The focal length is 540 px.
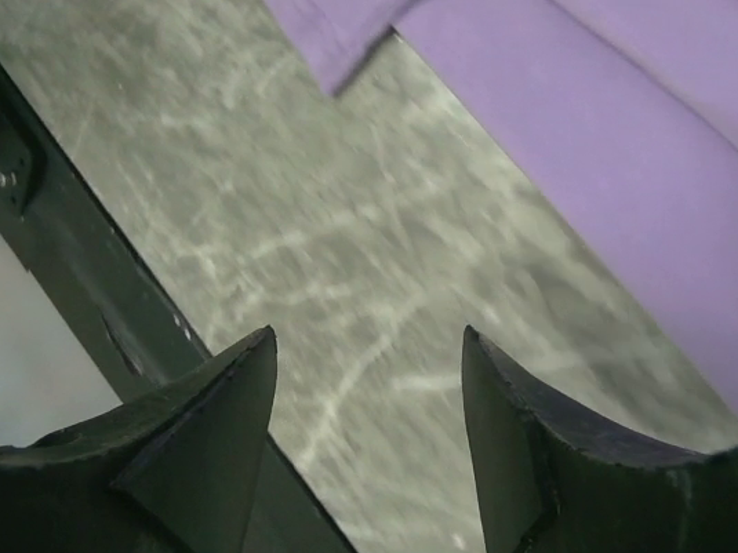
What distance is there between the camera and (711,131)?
0.495 ft

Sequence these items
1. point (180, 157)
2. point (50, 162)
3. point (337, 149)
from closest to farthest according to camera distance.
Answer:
point (337, 149), point (180, 157), point (50, 162)

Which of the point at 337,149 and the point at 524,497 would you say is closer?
the point at 524,497

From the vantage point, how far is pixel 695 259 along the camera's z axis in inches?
6.41

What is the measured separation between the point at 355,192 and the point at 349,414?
0.115m

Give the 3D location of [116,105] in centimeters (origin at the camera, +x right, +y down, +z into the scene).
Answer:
(-14.4, -9.7, 31.1)

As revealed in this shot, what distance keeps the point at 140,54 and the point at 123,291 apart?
0.503 feet

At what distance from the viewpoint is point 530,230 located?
0.191 metres

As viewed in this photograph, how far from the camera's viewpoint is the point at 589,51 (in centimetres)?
16.3

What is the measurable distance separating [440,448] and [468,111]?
14.8 centimetres

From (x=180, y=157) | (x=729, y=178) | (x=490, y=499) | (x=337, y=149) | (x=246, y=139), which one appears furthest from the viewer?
(x=180, y=157)

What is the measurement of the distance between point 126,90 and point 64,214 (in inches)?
4.86

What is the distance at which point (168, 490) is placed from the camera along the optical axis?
80 millimetres

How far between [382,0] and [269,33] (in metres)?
0.059

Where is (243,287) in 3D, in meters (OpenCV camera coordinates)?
(-0.067, 0.006, 0.294)

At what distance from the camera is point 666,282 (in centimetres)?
17.0

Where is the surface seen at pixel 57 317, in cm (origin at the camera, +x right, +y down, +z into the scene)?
(-24.5, 3.2, 43.1)

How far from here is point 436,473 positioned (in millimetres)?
253

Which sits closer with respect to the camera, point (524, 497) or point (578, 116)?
point (524, 497)

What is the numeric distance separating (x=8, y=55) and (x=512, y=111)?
13.87 inches

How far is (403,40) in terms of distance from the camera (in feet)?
0.649

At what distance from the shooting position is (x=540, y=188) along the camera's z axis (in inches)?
7.27

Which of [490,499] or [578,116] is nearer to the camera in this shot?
[490,499]
